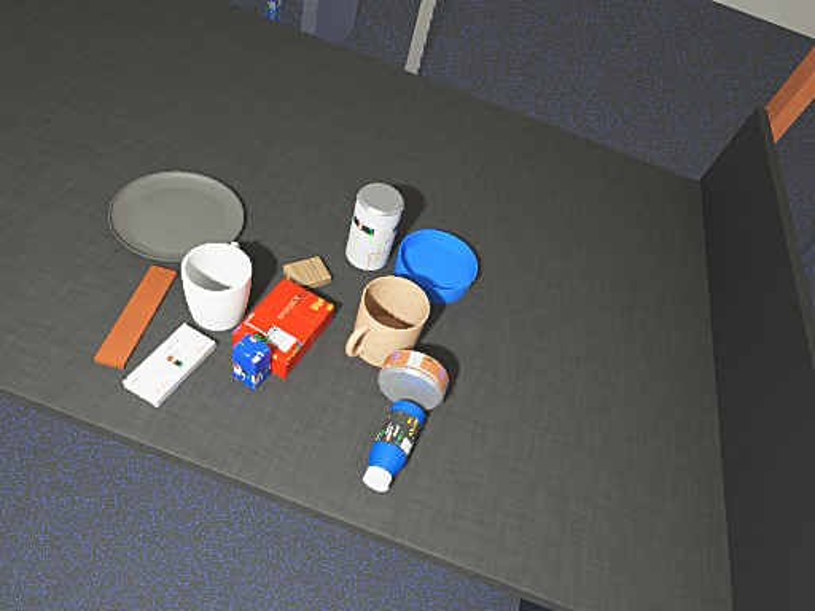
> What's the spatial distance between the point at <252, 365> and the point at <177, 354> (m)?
0.106 m.
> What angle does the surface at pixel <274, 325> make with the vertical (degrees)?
90°.
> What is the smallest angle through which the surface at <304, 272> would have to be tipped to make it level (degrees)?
0°.
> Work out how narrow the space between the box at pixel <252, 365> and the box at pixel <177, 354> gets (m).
0.043 m.
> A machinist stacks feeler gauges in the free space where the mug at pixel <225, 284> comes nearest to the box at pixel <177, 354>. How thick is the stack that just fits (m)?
0.014 m.
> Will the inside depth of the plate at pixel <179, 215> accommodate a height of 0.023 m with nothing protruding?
No.
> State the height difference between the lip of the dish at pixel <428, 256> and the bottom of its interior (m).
0.030 m.
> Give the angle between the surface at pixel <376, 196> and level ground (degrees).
0°.
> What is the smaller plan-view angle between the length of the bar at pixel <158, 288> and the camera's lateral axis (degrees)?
81°.
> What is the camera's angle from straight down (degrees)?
40°.
